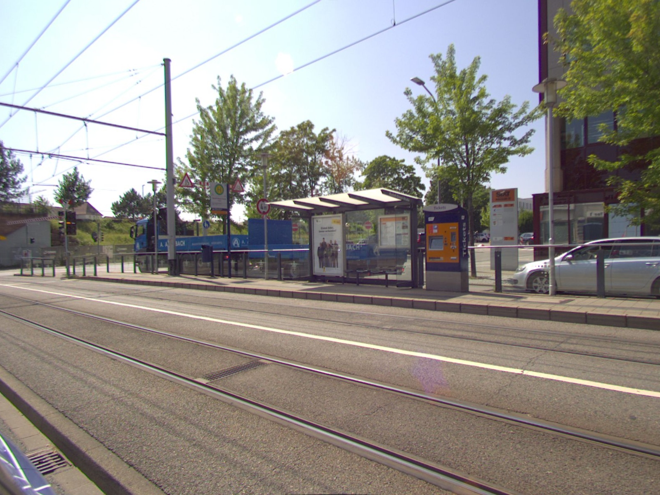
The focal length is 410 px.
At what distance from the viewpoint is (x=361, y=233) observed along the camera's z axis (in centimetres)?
1202

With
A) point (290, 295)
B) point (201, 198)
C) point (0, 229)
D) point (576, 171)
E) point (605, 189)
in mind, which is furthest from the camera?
point (0, 229)

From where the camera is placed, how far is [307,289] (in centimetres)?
1007

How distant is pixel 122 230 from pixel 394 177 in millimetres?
42991

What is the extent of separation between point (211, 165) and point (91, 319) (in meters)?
18.1

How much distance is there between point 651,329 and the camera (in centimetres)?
543

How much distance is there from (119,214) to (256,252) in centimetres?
5946

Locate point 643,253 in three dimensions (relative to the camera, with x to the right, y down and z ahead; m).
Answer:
(6.92, 0.14, 9.00)

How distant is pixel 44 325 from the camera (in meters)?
7.74

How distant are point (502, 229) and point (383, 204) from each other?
29.4 feet

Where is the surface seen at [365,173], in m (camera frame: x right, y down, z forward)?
(4.88, -9.83, 55.74)

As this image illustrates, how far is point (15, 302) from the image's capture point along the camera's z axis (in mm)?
11791

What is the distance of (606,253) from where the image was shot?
9.63 m

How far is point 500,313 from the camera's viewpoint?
693 cm

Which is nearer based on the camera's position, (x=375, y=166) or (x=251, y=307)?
(x=251, y=307)

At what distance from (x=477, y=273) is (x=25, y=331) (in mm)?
10309

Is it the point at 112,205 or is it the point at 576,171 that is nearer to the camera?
the point at 576,171

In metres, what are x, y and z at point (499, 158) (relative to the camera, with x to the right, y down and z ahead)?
(6.17, -3.15, 14.85)

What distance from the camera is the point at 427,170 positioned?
15.3 m

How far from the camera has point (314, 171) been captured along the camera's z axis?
4763 centimetres

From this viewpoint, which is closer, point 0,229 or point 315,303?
point 315,303

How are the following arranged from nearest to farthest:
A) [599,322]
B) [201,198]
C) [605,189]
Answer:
[599,322]
[605,189]
[201,198]

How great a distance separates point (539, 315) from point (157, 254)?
1845 centimetres
